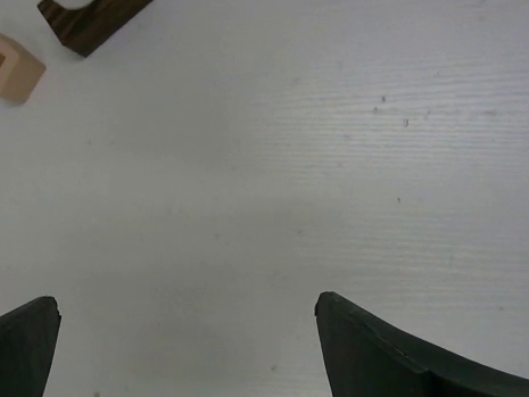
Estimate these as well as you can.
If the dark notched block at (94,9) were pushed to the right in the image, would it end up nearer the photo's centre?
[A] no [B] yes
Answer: [B] yes
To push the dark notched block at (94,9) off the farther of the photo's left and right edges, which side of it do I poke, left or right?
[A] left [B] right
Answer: [A] left
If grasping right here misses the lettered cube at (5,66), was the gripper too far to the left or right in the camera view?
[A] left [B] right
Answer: [B] right
